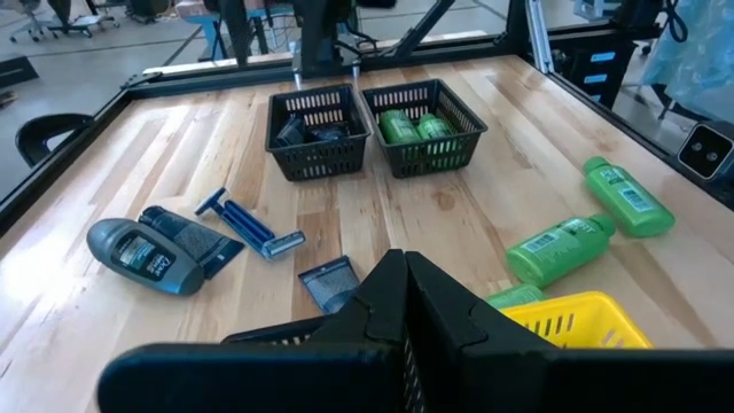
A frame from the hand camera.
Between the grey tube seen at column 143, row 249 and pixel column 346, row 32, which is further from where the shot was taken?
pixel column 346, row 32

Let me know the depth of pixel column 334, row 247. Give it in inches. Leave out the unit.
13.5

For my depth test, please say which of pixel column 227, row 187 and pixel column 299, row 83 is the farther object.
pixel column 299, row 83

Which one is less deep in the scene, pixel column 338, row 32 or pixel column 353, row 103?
pixel column 353, row 103

